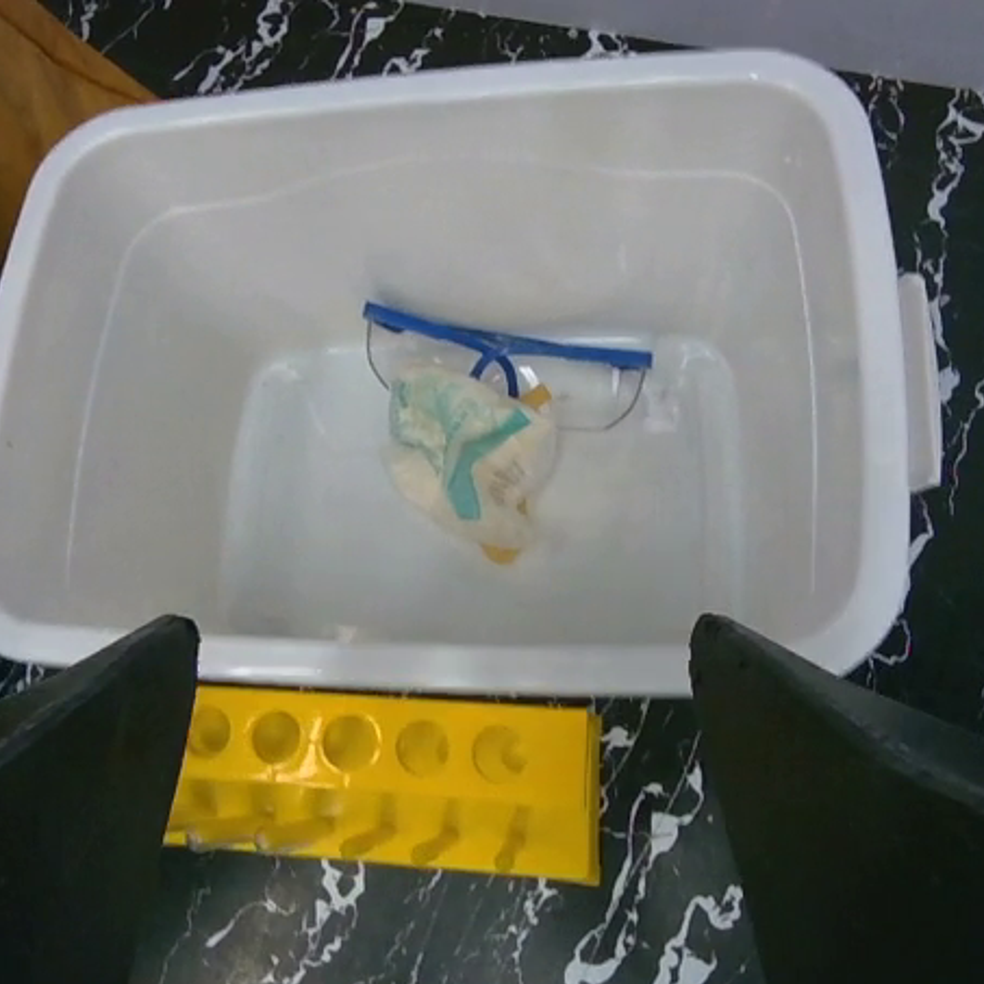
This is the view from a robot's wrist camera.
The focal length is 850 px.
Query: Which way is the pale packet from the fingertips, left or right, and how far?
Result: 0.007 m right.
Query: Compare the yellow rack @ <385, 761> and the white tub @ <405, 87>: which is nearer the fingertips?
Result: The yellow rack.
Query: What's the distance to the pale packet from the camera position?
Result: 0.414 m.
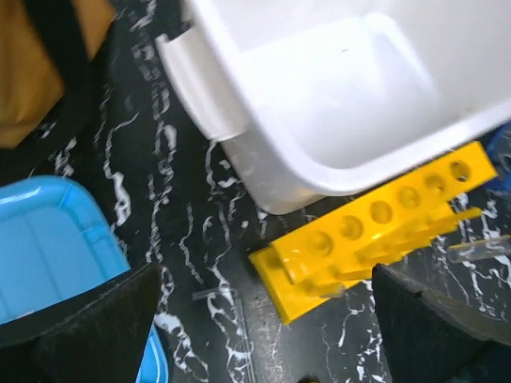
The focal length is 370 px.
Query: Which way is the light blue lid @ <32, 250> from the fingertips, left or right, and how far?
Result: 0.211 m left.
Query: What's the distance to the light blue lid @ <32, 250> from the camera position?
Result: 0.327 m.
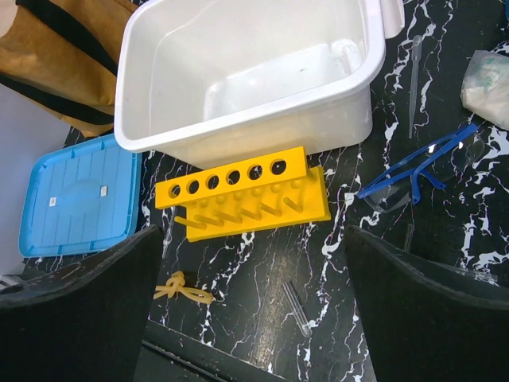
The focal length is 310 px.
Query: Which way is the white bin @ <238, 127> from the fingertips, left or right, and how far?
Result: 0.017 m left.
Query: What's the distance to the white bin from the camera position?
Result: 0.330 m.
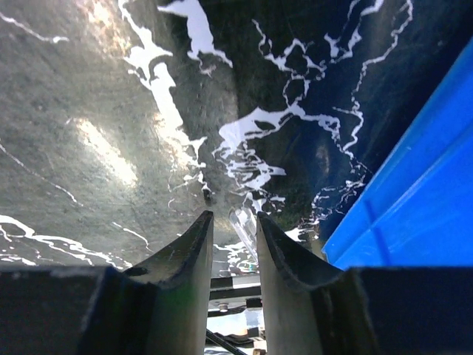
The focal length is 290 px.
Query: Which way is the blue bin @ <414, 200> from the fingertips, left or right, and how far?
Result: 0.064 m right.
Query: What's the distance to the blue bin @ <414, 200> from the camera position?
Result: 0.102 m.
